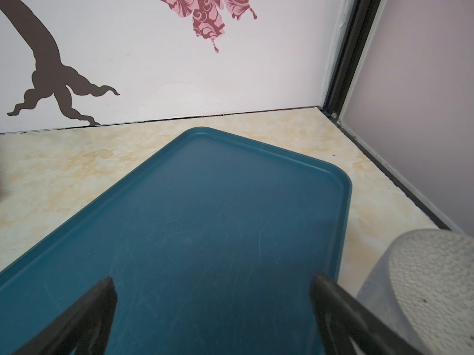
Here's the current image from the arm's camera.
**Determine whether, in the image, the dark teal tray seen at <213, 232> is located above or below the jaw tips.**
Above.

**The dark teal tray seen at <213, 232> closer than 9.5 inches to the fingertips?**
Yes.

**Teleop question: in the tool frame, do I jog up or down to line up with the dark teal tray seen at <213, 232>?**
Down.

